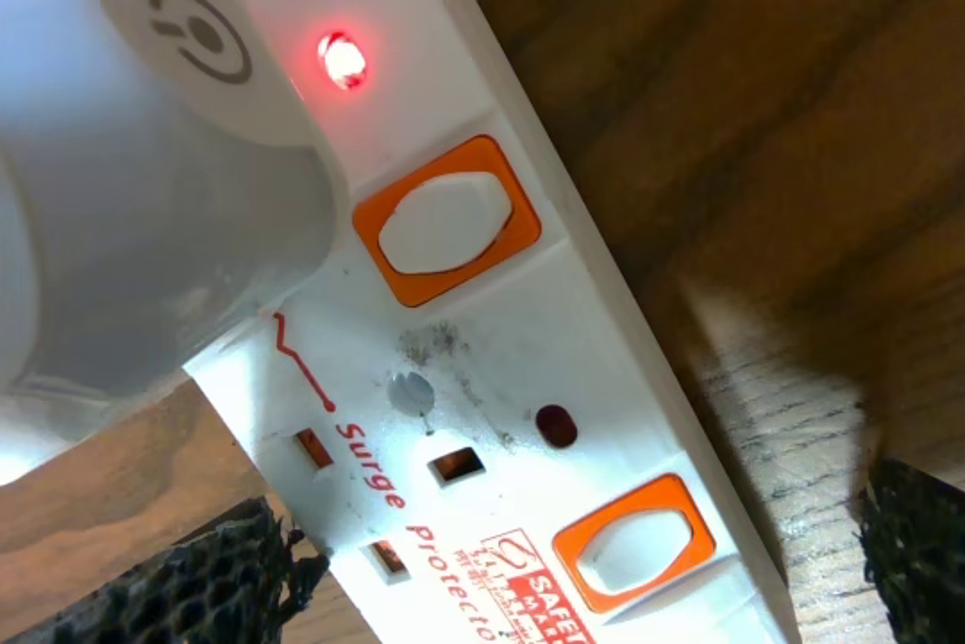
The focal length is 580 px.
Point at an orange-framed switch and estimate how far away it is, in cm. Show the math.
Position in the image: (447, 219)
Endpoints: (378, 262), (519, 182)
Size in pixels = √((519 − 378)² + (262 − 182)²) = 162 px
Physical size ≈ 2.1 cm
Depth = focal length × physical size / size in pixels = 580 × 2.1 / 162 = 7.5 cm
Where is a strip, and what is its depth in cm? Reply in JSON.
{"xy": [520, 412], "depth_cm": 7.9}
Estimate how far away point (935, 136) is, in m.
0.077
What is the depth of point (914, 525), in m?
0.083
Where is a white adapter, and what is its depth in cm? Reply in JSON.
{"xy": [109, 197], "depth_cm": 4.5}
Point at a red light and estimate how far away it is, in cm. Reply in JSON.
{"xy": [344, 58], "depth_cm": 6.9}
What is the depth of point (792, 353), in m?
0.092
